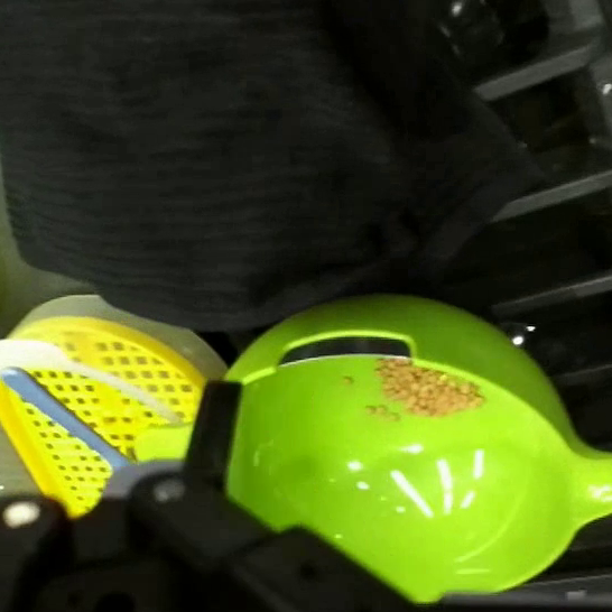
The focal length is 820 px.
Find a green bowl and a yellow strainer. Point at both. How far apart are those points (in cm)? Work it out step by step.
Green bowl: pixel (455, 495), depth ≈ 46.3 cm
Yellow strainer: pixel (101, 344), depth ≈ 45.1 cm
Difference in the image plane ≈ 21.4 cm
Depth difference = 46.3 − 45.1 = 1.2 cm
Distance = √(difference in the image plane² + depth difference²) = √(21.4² + 1.2²) = 21.4 cm
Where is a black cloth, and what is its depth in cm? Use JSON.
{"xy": [256, 156], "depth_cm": 26.2}
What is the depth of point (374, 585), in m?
0.09
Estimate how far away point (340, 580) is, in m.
0.09
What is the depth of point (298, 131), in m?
0.26
